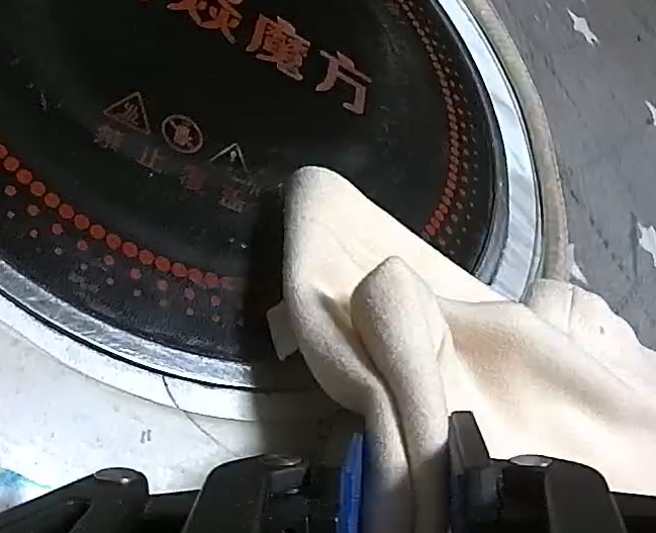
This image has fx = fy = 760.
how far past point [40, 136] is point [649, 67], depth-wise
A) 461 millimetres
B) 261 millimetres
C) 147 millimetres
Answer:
B
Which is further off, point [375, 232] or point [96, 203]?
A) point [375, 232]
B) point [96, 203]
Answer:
A
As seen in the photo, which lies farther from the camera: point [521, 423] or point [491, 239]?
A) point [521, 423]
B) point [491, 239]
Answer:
B
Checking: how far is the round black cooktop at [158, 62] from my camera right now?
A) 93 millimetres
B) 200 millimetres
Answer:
B
